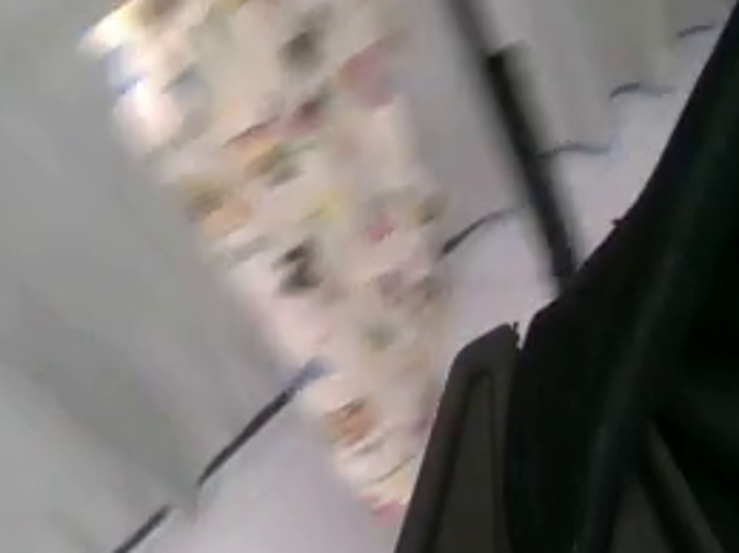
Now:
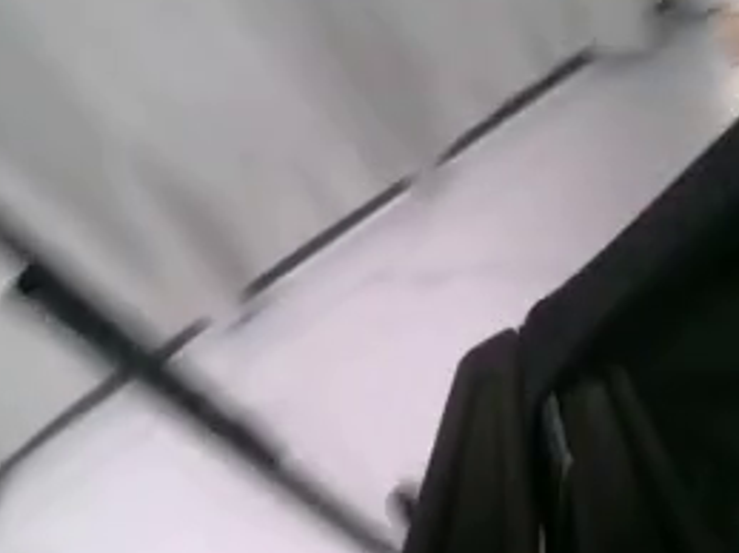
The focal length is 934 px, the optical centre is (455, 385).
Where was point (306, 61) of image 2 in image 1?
[45, 418]
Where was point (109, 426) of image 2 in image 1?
out of view
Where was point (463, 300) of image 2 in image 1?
out of view
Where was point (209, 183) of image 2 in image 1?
out of view
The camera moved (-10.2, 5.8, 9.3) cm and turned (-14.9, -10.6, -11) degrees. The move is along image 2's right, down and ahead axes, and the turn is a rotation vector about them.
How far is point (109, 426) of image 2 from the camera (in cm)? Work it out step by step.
In image 1: out of view, so can't triangulate
Depth by eye ≈ 153.9 cm
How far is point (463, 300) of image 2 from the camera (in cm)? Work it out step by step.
In image 1: out of view, so can't triangulate
Depth by eye ≈ 141.4 cm
